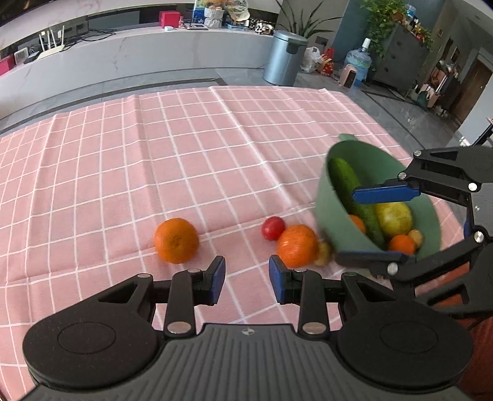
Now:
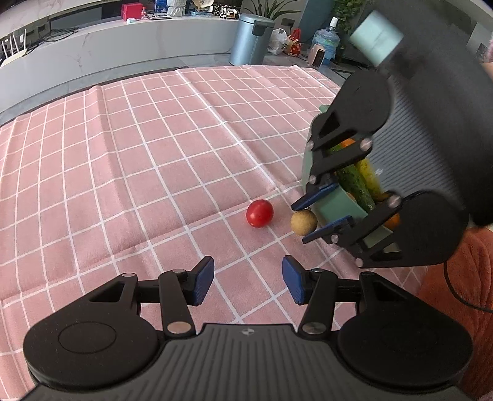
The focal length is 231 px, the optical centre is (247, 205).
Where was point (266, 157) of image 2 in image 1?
[286, 178]
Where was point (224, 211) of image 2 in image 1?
[243, 224]
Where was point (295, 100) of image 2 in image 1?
[320, 124]
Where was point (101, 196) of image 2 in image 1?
[134, 198]
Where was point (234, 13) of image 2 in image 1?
[270, 29]
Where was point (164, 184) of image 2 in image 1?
[191, 194]
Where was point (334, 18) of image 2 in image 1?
[367, 39]
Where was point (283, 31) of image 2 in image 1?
[316, 50]
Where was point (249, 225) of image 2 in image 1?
[263, 238]
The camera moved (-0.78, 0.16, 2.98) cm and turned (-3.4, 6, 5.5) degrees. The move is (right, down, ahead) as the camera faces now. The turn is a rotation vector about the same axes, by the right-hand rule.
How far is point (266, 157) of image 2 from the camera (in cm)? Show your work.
Match in image 1: (286, 178)
Lens distortion: small
Without the rotation = (286, 178) rotated by (3.4, -6, -5.5) degrees = (258, 162)
Shift in x = 258 - 266 = -8 px, too small to triangulate
Depth ≈ 29.9 cm
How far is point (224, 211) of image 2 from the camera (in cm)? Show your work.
Match in image 1: (243, 224)
Lens distortion: small
Without the rotation = (243, 224) rotated by (3.4, -6, -5.5) degrees = (220, 212)
Shift in x = 220 - 224 = -4 px, too small to triangulate
Depth ≈ 23.7 cm
